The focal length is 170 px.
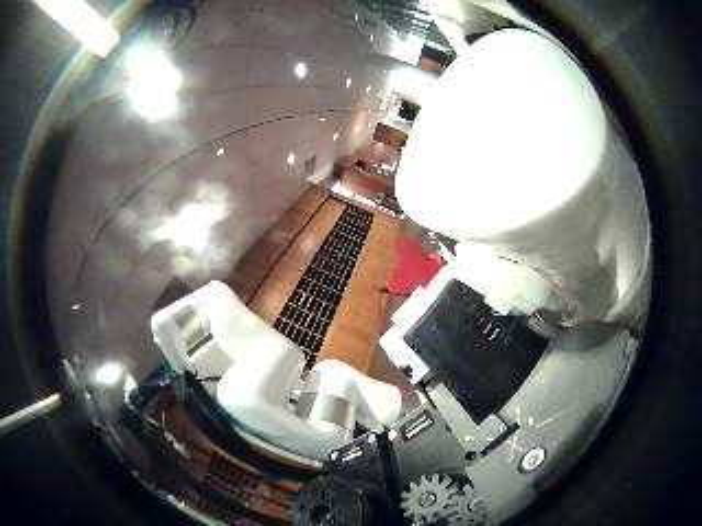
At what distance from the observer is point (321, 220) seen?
13.194ft

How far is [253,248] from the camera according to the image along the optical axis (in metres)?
3.237

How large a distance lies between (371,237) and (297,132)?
2.826 m

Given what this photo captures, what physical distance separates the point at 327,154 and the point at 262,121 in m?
2.600

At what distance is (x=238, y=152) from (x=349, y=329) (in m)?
3.402

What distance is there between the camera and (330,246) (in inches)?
151.03

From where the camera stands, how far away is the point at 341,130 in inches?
157.05

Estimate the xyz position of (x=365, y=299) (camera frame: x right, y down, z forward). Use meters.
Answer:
(0.325, 0.805, 3.256)

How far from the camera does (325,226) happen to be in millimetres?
3943

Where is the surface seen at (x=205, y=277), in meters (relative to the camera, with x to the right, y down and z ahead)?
(-2.442, 0.315, 2.265)

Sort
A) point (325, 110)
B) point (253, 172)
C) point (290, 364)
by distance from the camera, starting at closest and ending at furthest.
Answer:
point (290, 364) → point (253, 172) → point (325, 110)

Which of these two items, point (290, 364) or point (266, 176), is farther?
point (266, 176)

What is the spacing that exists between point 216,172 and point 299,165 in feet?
6.699

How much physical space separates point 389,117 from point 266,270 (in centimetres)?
585.0

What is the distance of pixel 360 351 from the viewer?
8.976ft

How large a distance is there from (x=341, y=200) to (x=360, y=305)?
2920 millimetres

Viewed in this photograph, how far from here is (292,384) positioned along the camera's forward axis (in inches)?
7.93

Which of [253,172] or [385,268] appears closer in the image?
[253,172]

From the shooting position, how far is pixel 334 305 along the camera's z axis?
3.186 meters

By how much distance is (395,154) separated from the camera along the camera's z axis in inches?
199.59

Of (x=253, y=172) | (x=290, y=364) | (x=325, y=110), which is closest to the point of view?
(x=290, y=364)

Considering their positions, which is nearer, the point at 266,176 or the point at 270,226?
the point at 266,176

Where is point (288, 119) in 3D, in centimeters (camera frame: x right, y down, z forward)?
(-105.0, -242.8, 225.0)
